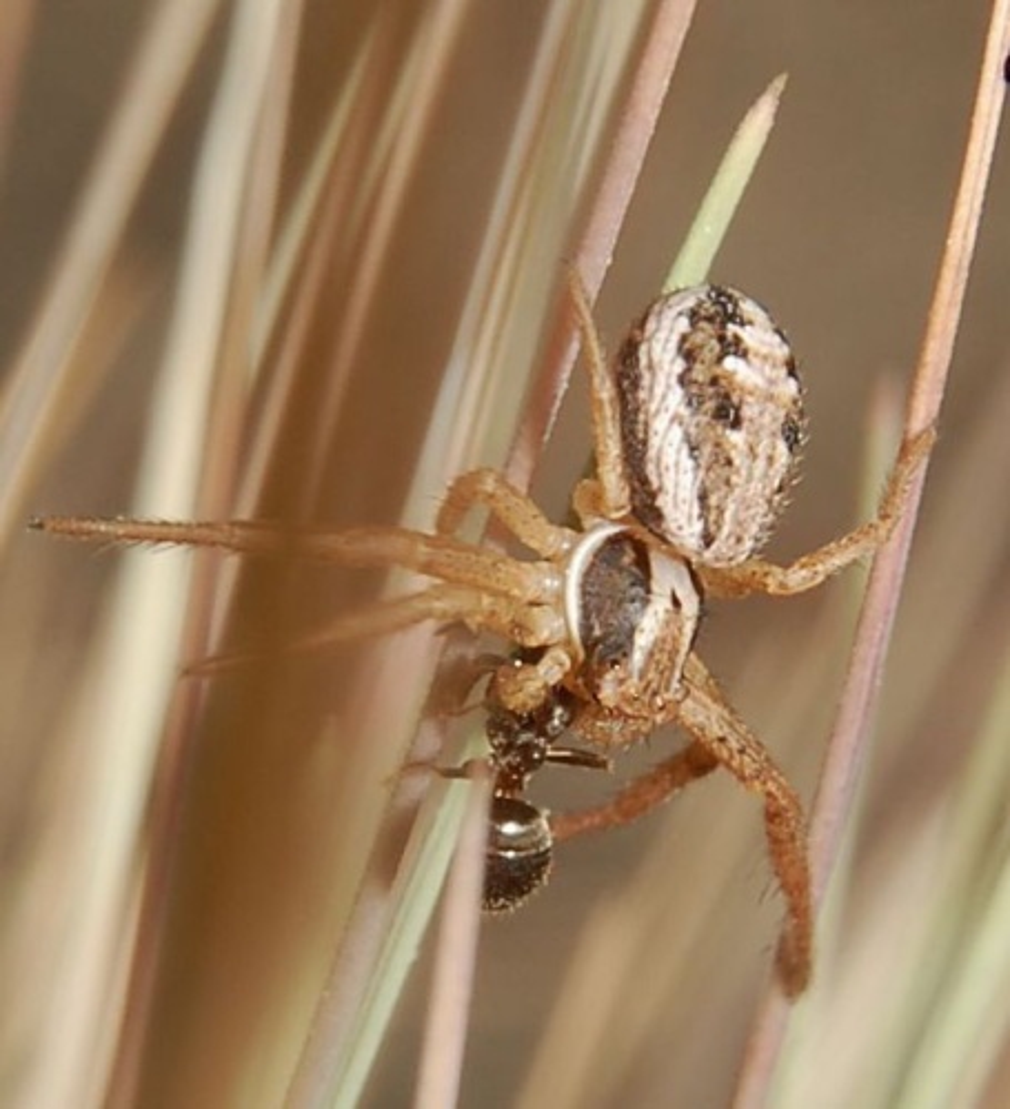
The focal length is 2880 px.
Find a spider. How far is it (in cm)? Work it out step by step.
Location: (618, 571)
Endpoints: (32, 524), (931, 444)
Size in the image = sqrt((931 - 32)^2 + (524 - 444)^2) = 903 px
Physical size: about 1.3 cm
Distance from the camera = focal length * physical size / size in the image = 2880 * 1.3 / 903 = 4.1 cm
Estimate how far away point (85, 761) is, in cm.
3.3
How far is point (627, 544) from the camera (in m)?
0.041
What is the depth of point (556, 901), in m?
0.052
